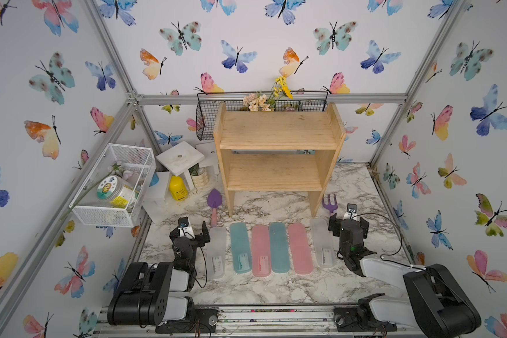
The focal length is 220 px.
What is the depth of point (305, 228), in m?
0.99
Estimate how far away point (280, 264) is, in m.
0.88
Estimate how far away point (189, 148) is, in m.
0.99
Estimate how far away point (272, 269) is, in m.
0.87
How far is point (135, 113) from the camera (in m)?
0.99
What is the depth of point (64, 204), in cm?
58.8
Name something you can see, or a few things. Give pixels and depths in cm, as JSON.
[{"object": "small potted plant", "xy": [199, 175], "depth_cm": 106.5}, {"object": "wooden two-tier shelf", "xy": [237, 134], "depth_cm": 73.0}, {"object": "yellow bottle", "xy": [178, 188], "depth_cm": 99.4}, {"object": "purple toy trowel", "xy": [214, 198], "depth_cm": 109.4}, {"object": "small white stool", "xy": [179, 159], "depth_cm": 94.2}, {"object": "artificial flower stem in basket", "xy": [124, 174], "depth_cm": 76.6}]
